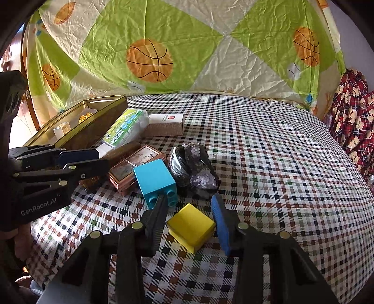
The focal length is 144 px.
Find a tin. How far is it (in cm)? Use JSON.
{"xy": [93, 134], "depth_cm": 22.8}
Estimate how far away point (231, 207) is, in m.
0.135
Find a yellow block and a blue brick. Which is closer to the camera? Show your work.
Yellow block: at (190, 225), depth ≈ 9.5 cm
Blue brick: at (155, 180), depth ≈ 12.6 cm
Compare the depths: 9.5 < 12.6
Answer: yellow block
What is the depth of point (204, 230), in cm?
9.2
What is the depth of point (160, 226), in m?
0.083
